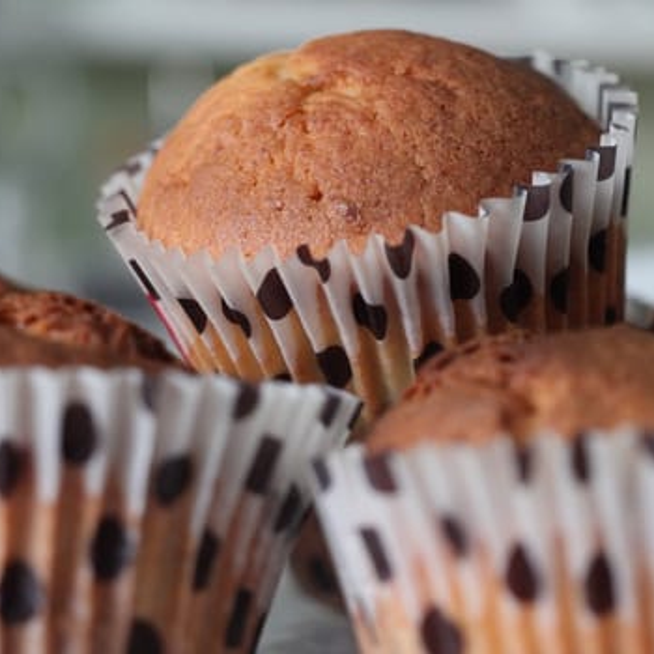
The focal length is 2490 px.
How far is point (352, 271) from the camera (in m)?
0.32
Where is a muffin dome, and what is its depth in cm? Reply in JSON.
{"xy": [354, 146], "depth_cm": 33.0}
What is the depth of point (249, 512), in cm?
28.8
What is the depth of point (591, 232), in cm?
33.4
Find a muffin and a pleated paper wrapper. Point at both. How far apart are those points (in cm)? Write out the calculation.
Muffin: pixel (380, 215), depth ≈ 32.4 cm
Pleated paper wrapper: pixel (406, 275), depth ≈ 32.1 cm
Offset across the image ≈ 0.9 cm
Depth offset = 32.4 - 32.1 = 0.3 cm
Distance = √(offset across the image² + depth offset²) = √(0.9² + 0.3²) = 0.9 cm
